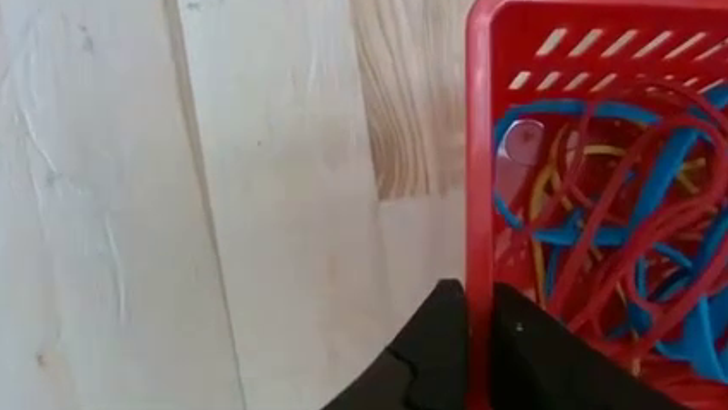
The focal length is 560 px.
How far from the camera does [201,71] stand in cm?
14.9

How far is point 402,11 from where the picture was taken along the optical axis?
14.7cm

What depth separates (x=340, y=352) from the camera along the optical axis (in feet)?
0.50

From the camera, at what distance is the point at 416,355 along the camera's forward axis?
7.2cm

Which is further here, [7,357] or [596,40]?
[7,357]

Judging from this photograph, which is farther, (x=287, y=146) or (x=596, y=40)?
(x=287, y=146)

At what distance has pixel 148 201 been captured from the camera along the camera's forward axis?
15.1 centimetres

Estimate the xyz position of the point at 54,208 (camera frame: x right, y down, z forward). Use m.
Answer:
(-0.079, 0.001, 0.152)

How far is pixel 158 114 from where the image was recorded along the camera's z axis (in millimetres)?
150

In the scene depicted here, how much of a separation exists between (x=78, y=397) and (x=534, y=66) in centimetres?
14.3

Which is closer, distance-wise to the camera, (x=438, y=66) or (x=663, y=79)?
(x=663, y=79)

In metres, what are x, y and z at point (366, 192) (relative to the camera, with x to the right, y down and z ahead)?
(0.001, -0.003, 0.150)

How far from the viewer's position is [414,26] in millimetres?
147

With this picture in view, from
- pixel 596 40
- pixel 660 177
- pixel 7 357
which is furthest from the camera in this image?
pixel 7 357

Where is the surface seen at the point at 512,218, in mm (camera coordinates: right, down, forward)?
(39, 4, 141)

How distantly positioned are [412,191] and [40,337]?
10.4 centimetres

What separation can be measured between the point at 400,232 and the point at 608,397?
0.09 metres

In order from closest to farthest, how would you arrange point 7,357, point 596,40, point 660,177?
point 596,40 → point 660,177 → point 7,357

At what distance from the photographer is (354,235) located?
150 mm

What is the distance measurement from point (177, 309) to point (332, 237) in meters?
0.04

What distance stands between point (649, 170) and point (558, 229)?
2.8 cm

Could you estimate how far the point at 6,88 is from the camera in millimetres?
150

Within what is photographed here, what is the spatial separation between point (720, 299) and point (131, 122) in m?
0.16
